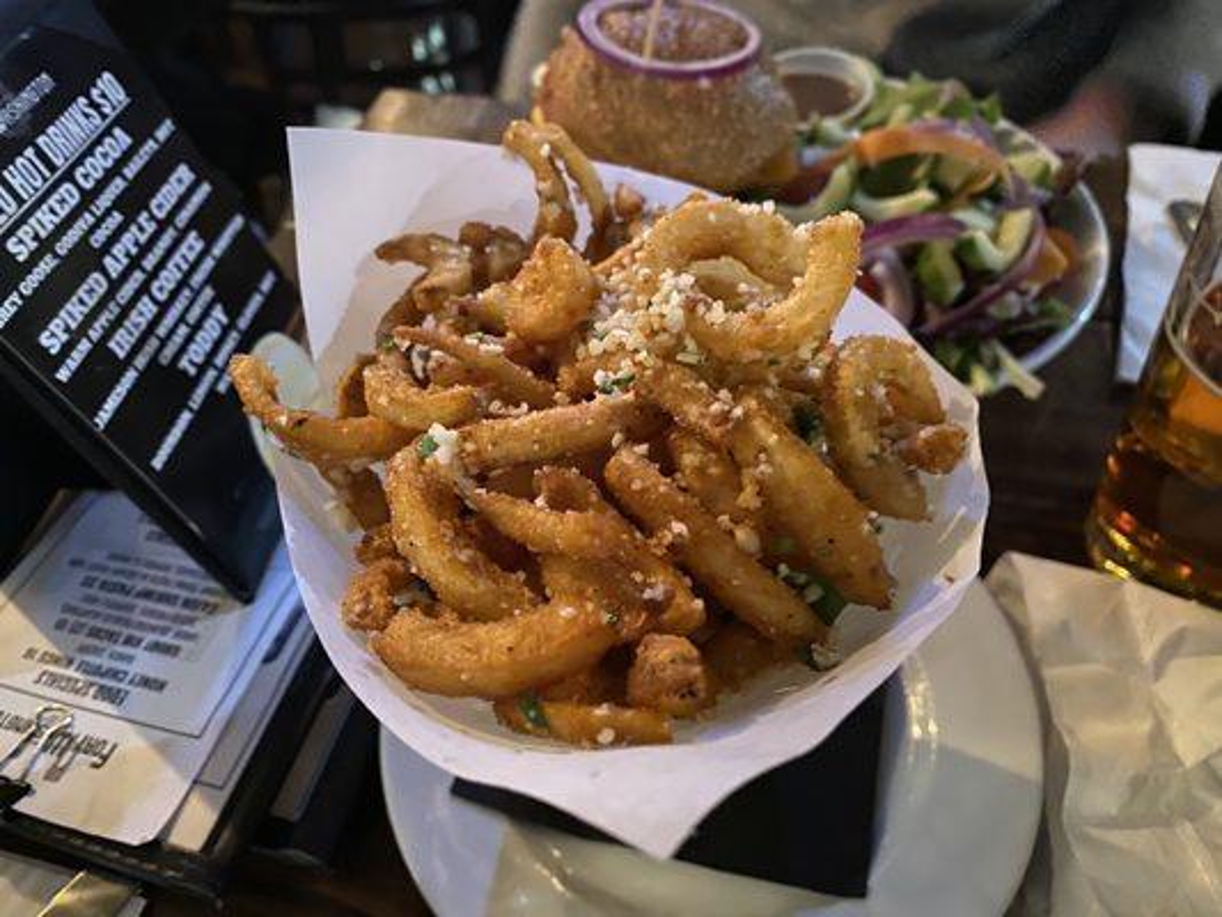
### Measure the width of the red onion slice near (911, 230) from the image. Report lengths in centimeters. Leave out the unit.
1.1

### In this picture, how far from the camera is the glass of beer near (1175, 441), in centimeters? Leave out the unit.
56.6

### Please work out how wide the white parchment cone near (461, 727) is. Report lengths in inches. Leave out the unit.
9.4

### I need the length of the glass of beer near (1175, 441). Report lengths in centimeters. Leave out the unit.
14.2

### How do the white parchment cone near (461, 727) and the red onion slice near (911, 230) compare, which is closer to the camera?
white parchment cone

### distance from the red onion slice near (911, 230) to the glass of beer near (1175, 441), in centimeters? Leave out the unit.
20.4

